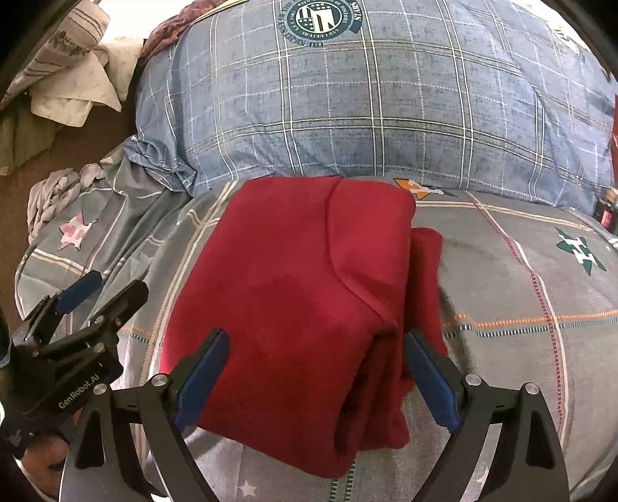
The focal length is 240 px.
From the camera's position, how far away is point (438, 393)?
0.216ft

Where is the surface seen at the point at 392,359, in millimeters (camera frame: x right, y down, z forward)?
(44, 52, 117)

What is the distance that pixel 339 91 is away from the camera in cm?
31.2

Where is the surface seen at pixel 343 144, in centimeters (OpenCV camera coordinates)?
(5.4, -19.7, 35.5)

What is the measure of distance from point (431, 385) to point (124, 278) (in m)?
0.391

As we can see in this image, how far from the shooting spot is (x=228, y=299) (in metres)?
0.152

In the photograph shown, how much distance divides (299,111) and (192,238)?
0.270 m

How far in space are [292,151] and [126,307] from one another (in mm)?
352

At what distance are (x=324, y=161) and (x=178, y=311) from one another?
33.5 cm

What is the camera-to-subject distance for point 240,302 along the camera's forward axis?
14.9cm

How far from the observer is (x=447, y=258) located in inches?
8.07

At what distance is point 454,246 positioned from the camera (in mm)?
216

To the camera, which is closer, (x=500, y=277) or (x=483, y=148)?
(x=500, y=277)

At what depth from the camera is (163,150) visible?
0.413 meters

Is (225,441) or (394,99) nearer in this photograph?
(225,441)

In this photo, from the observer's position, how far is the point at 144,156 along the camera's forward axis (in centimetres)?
40.3

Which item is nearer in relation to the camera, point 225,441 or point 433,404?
point 433,404
